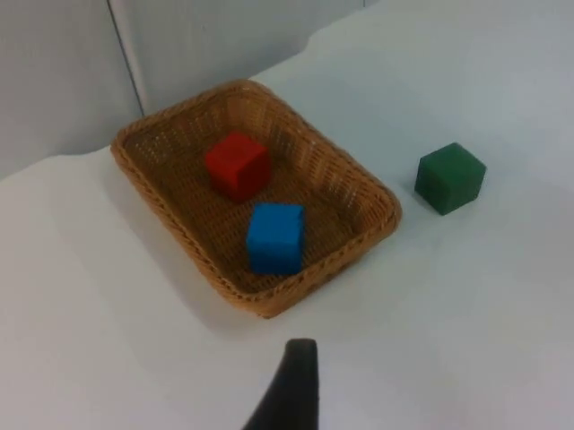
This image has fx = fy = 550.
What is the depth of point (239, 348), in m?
0.509
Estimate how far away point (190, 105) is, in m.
0.643
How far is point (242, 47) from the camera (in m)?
0.779
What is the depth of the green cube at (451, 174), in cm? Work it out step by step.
Real size: about 7.0 cm
Endpoints: (426, 202), (471, 153)
Apparent size = sqrt((471 - 426)^2 + (202 - 153)^2) = 67 px
Depth = focal length * real size / apparent size = 550 * 7.0 / 67 = 57.5 cm
